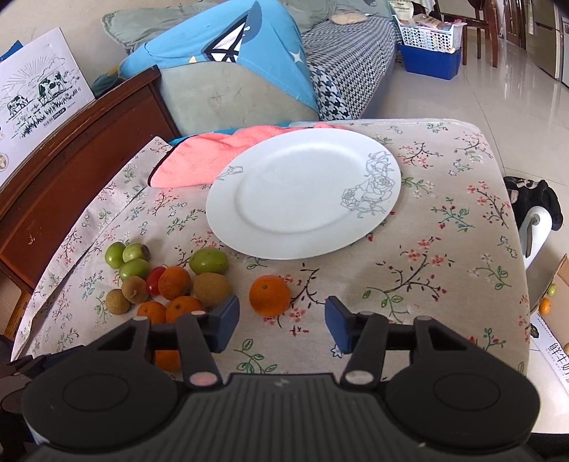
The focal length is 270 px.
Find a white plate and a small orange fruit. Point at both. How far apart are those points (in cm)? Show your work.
White plate: at (303, 193), depth ≈ 27.0 cm
Small orange fruit: at (269, 292), depth ≈ 18.0 cm
Gap in the image plane ≈ 9.0 cm
Depth gap = 27.0 - 18.0 = 9.0 cm
Distance = √(gap in the image plane² + depth gap²) = √(9.0² + 9.0²) = 12.7 cm
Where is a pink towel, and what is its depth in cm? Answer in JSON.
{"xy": [200, 157], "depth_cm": 35.8}
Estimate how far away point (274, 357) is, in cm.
17.2
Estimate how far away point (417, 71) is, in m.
1.28
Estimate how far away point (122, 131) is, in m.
0.41
